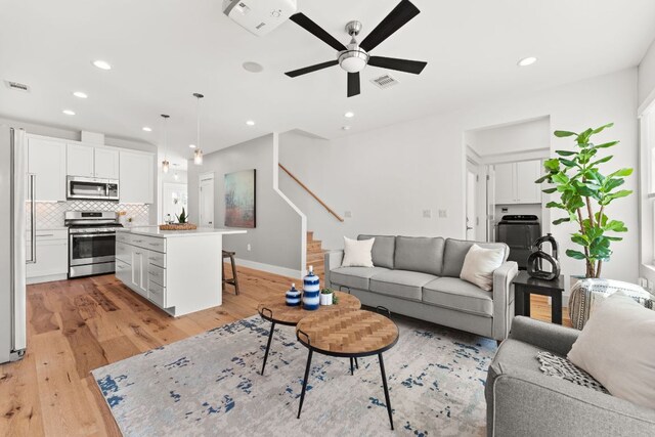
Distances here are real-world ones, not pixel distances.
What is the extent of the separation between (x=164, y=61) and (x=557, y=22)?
3597 mm

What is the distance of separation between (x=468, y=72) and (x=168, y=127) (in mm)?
4824

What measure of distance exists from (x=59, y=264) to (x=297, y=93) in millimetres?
4781

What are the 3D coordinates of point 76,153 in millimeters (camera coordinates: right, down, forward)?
(-4450, -1160, 5020)

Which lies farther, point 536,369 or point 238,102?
point 238,102

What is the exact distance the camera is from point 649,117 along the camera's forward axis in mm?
2881

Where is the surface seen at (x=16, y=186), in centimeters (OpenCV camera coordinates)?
(-238, -24, 217)

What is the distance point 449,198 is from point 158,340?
4114 millimetres

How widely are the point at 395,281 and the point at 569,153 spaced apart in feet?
7.39

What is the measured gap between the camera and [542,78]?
3277 mm

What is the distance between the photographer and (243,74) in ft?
10.4

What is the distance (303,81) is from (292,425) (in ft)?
10.7

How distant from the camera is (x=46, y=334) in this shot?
8.78 feet

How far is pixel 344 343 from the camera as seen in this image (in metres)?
1.47

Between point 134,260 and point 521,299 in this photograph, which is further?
point 134,260

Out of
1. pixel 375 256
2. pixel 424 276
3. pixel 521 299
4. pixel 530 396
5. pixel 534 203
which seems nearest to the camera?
pixel 530 396

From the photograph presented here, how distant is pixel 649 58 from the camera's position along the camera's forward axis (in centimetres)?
270

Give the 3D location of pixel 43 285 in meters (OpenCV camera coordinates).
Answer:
(-4.44, 1.04, 4.43)

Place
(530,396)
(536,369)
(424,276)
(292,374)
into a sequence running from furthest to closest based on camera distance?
(424,276), (292,374), (536,369), (530,396)

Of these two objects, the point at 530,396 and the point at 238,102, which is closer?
the point at 530,396

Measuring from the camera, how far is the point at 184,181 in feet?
33.8

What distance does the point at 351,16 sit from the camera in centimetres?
223

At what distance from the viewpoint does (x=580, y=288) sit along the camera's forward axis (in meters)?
2.48
